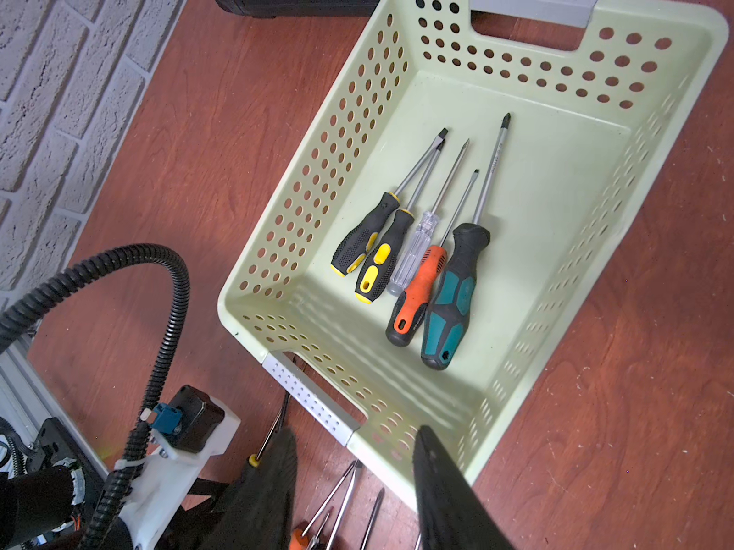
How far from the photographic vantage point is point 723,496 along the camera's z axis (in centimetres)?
19.1

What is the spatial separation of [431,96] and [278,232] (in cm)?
19.5

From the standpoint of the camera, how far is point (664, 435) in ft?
0.67

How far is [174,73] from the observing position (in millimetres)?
462

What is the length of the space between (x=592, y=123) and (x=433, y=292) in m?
0.18

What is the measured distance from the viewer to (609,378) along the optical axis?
219 mm

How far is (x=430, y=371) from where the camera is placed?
259mm

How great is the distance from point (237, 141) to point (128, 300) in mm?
249

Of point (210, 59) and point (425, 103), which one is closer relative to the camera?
point (425, 103)

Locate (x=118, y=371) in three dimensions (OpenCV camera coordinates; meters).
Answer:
(-0.323, 0.117, 0.395)

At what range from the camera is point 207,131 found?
0.42 meters

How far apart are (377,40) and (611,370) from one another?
299 millimetres

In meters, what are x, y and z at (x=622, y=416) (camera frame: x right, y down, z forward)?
(0.173, 0.089, 0.213)

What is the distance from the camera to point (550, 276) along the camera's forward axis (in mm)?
241

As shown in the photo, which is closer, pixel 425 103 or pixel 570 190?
pixel 570 190

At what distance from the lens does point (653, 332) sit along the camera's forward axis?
215mm

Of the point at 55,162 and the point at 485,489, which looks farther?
the point at 55,162
